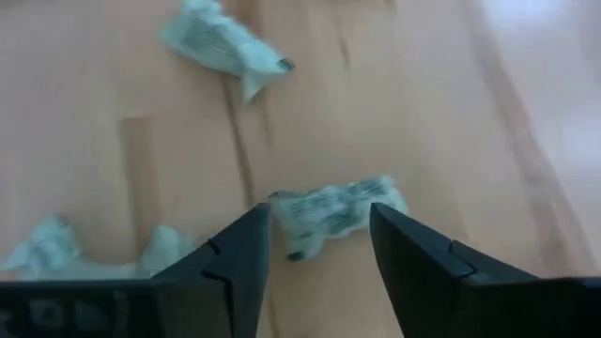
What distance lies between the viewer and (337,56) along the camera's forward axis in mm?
137

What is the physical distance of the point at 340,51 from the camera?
5.41 inches

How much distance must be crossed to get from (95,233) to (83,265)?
1.4 cm

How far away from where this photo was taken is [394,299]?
0.087 m

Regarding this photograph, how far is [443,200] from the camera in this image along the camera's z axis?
13.0 cm

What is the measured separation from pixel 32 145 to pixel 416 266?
14.2 centimetres

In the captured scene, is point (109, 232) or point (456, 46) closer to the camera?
point (109, 232)

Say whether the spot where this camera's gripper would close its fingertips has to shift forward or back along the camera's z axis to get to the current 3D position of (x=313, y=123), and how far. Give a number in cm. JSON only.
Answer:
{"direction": "forward", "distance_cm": 2.1}

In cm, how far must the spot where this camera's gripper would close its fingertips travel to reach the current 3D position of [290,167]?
2.8

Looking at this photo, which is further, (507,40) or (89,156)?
(507,40)

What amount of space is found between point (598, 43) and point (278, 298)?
0.198 metres

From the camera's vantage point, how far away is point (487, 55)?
145mm

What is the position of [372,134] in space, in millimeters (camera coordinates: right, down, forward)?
(32, -14, 132)

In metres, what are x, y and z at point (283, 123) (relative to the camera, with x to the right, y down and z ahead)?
(-0.006, -0.019, 0.129)

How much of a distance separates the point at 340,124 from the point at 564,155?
106 mm

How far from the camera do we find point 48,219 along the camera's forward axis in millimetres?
109

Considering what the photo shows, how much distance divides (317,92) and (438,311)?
9.5 cm

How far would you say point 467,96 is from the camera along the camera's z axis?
14.0 cm

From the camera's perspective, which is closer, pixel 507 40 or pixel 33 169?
pixel 33 169

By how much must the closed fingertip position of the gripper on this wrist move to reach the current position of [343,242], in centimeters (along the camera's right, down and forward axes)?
(0.8, 1.1, 1.3)

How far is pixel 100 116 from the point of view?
121mm

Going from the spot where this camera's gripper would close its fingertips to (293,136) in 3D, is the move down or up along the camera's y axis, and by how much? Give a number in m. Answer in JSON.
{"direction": "up", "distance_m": 0.032}

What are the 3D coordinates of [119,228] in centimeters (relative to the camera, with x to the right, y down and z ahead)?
(-6.7, 2.3, 11.4)

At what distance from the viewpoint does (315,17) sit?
0.139 metres
